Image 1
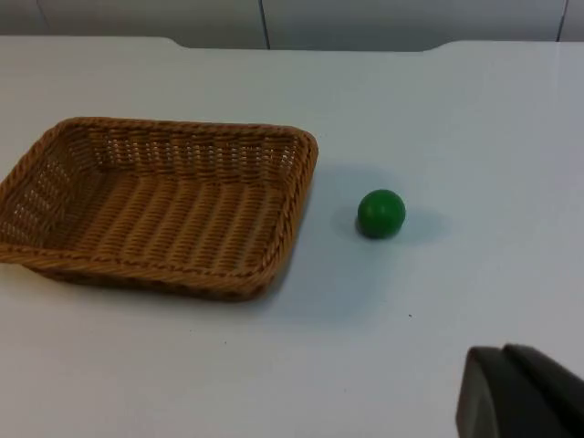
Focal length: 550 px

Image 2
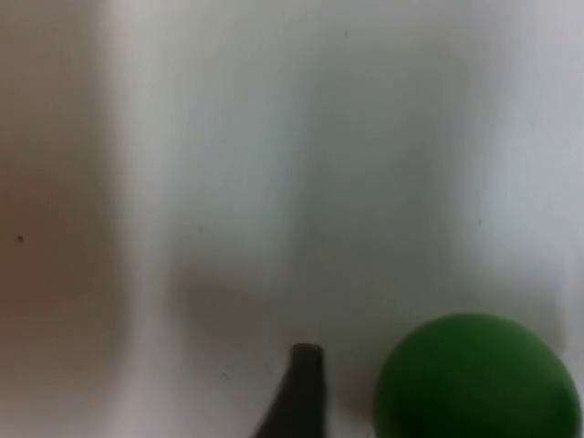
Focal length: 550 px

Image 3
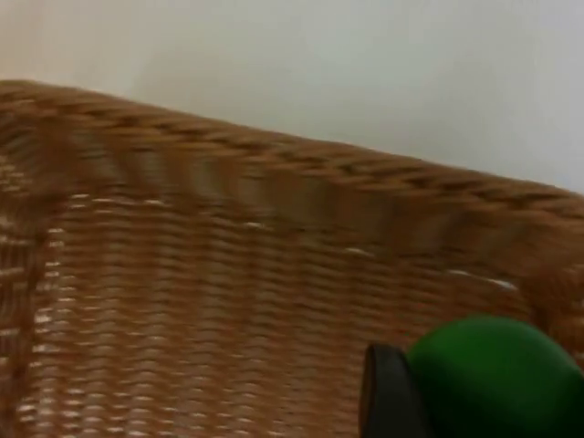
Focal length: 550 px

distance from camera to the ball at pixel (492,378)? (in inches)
4.4 inches
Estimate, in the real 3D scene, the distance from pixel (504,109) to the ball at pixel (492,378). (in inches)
9.8 inches
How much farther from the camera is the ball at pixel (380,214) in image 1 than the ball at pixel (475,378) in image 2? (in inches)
15.1 inches
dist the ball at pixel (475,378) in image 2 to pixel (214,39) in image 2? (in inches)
4.0 inches
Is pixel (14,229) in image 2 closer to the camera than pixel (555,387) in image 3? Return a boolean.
False
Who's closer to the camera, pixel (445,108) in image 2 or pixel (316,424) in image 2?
Pixel (316,424) in image 2
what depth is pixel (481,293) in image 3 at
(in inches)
10.9 inches
